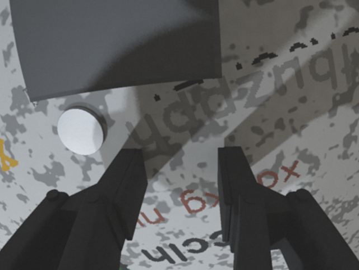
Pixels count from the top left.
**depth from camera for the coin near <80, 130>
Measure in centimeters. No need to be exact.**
Approximately 9 centimeters.

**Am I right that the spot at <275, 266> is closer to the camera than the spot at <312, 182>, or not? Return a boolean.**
False

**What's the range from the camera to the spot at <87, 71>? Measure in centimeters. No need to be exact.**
Approximately 4 centimeters.

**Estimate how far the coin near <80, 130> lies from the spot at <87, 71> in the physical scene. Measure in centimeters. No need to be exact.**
Approximately 6 centimeters.

